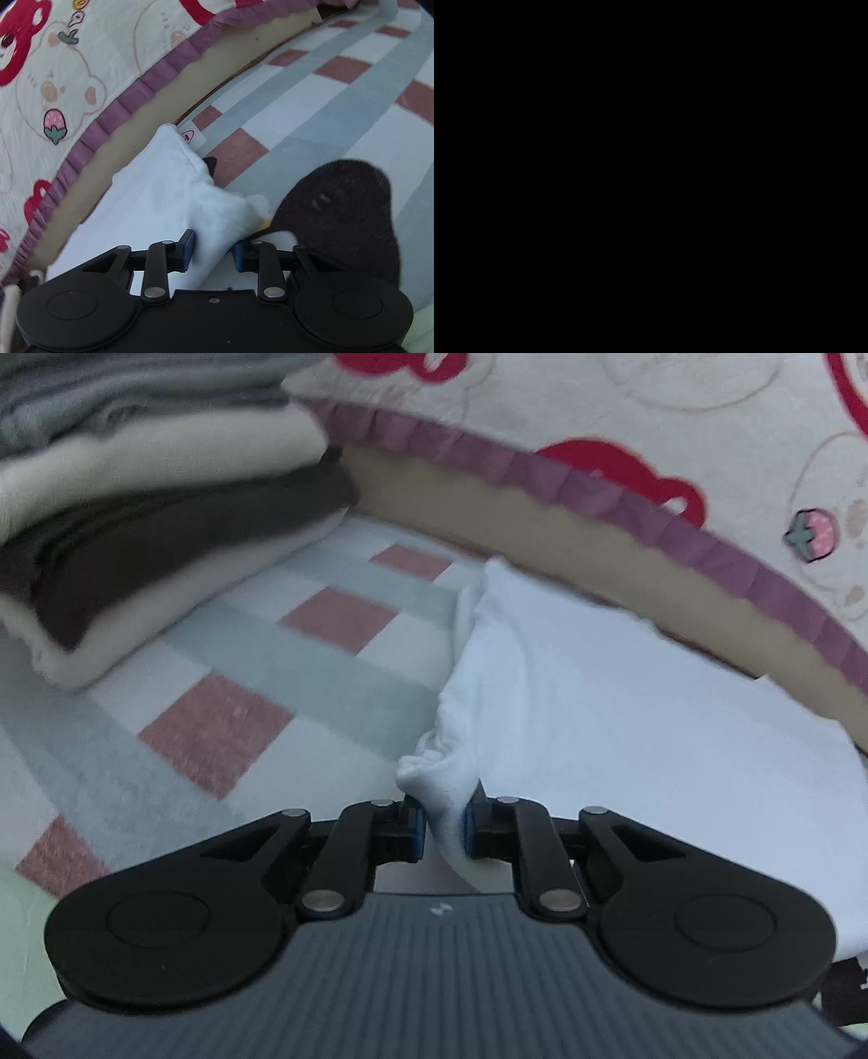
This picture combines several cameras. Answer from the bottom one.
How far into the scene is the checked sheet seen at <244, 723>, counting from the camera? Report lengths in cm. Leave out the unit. 21.0
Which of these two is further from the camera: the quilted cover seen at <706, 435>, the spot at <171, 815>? quilted cover seen at <706, 435>
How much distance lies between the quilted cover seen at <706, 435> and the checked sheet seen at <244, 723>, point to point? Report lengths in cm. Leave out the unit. 44.6
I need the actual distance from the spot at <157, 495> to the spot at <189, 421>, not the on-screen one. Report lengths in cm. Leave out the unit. 4.9
